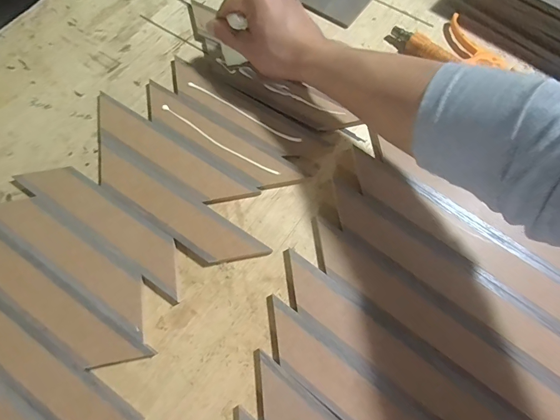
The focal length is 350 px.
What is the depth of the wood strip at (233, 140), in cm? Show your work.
Edge pixels: (146, 90), (301, 180)
True span ≈ 19.8 cm
Span in the image = √((301 − 146)² + (180 − 90)²) = 179 px
Distance = focal length × true span ÷ span in the image = 350 × 19.8 ÷ 179 = 38.7 cm
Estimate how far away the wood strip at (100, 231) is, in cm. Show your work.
Edge pixels: (13, 176), (177, 295)
True span ≈ 20.7 cm
Span in the image = √((177 − 13)² + (295 − 176)²) = 203 px
Distance = focal length × true span ÷ span in the image = 350 × 20.7 ÷ 203 = 35.7 cm
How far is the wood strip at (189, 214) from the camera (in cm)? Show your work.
Edge pixels: (100, 131), (268, 254)
True span ≈ 21.5 cm
Span in the image = √((268 − 100)² + (254 − 131)²) = 208 px
Distance = focal length × true span ÷ span in the image = 350 × 21.5 ÷ 208 = 36.2 cm
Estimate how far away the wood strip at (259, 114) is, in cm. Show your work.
Edge pixels: (171, 65), (327, 153)
True span ≈ 20.1 cm
Span in the image = √((327 − 171)² + (153 − 65)²) = 179 px
Distance = focal length × true span ÷ span in the image = 350 × 20.1 ÷ 179 = 39.3 cm
